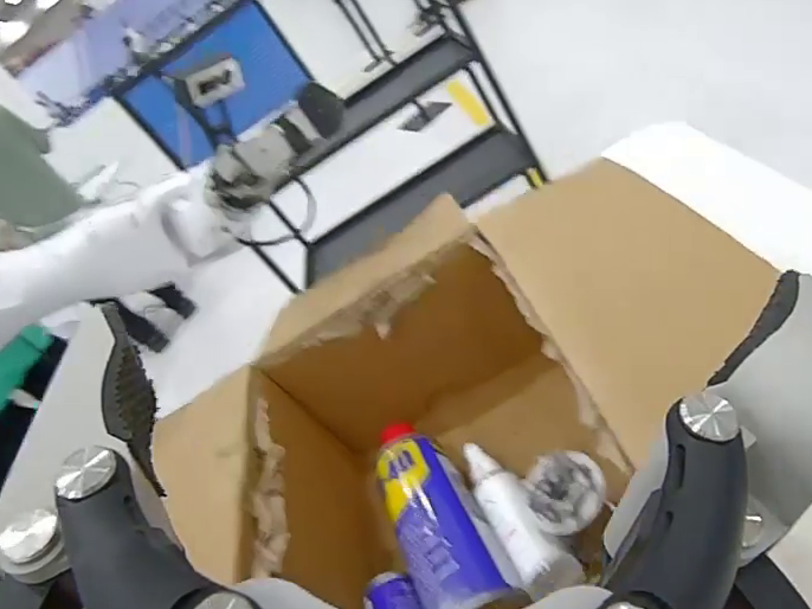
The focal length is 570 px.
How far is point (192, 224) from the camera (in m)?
0.61
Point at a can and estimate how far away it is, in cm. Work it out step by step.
Position in the image: (431, 523)
Opposite edges: (397, 540), (476, 505)
Size in pixels = sqrt((476 - 397)**2 + (540 - 505)**2) = 86 px
True size ~ 6.0 cm
Distance from the camera = focal length * true size / size in pixels = 570 * 6.0 / 86 = 39.8 cm
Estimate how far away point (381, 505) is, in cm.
51.5
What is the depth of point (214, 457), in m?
0.42
